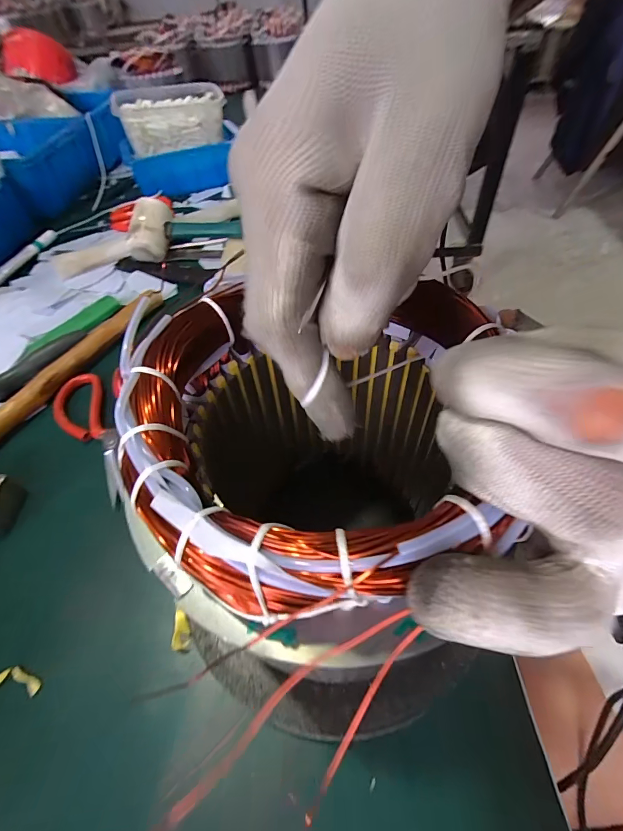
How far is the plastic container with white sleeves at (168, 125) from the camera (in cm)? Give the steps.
Endpoints: (112, 112), (225, 98)
Actual span: about 18.2 cm
Apparent span = sqrt((225 - 112)^2 + (112 - 98)^2) = 114 px
Focal length: about 370 px
Depth = focal length * actual span / apparent span = 370 * 18.2 / 114 = 59.1 cm
